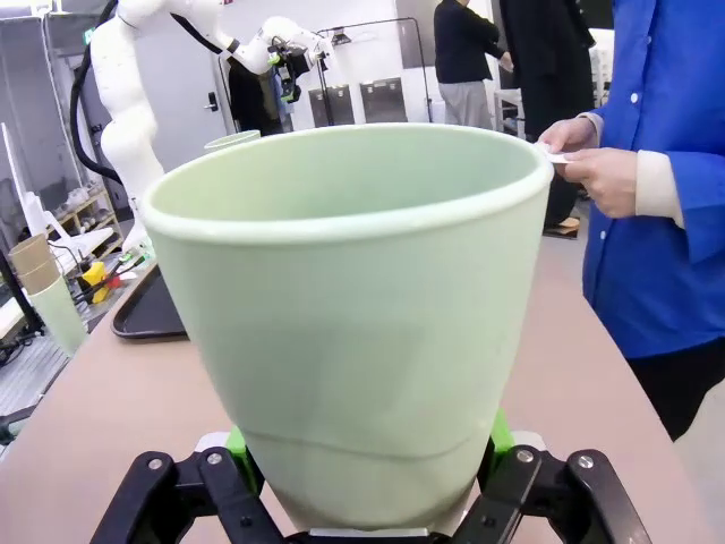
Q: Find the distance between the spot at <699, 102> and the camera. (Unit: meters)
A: 0.313 meters.
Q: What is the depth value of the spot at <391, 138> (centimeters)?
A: 11.6 centimeters.
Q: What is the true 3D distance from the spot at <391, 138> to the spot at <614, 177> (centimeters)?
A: 38.4 centimeters.
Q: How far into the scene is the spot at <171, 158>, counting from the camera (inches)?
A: 157.5 inches.
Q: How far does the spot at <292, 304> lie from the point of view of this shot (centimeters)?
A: 5.8 centimeters.
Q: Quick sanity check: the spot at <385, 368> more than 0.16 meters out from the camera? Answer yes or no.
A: No.
